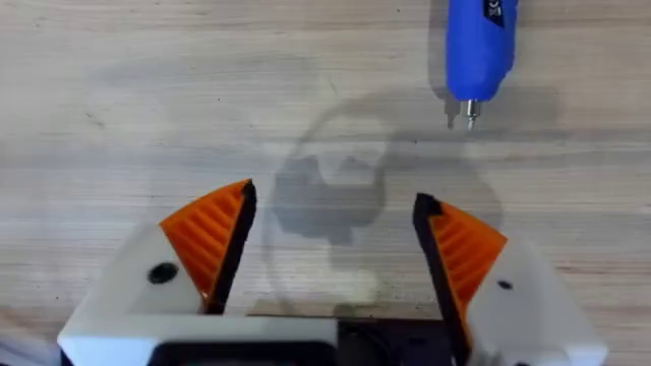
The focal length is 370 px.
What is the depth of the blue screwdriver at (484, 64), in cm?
24.5
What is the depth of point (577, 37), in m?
0.286
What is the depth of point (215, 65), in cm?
30.3
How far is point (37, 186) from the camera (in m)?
0.326
